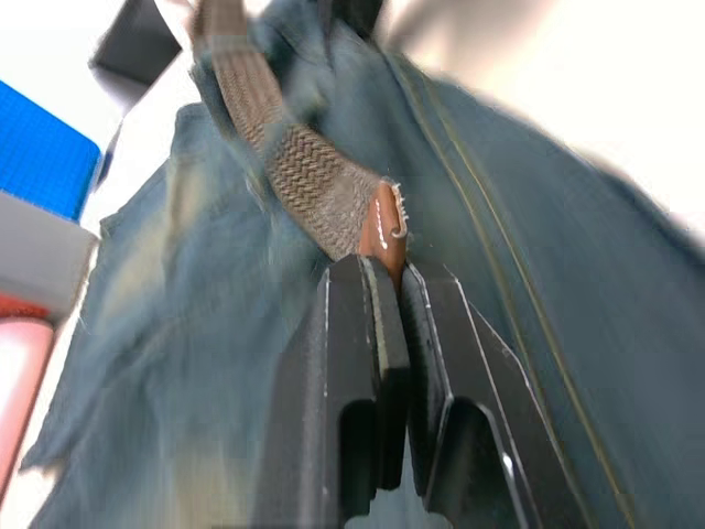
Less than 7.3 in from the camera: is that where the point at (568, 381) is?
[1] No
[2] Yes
[2] Yes
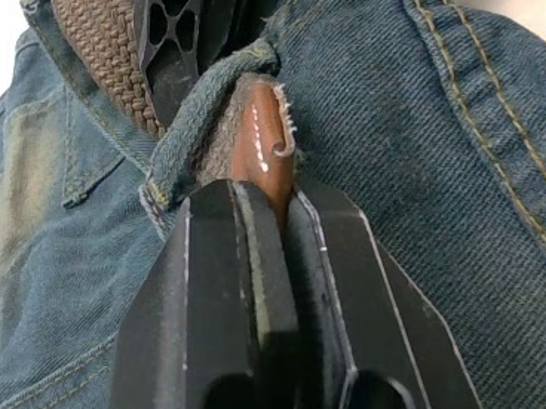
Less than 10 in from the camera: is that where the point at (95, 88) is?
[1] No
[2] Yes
[2] Yes
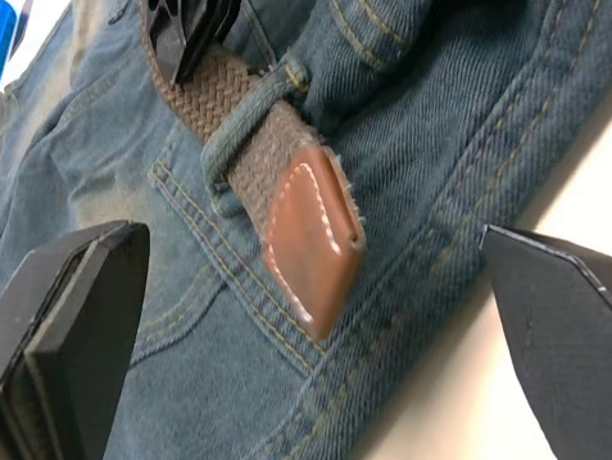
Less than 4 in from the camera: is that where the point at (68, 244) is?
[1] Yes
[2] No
[1] Yes
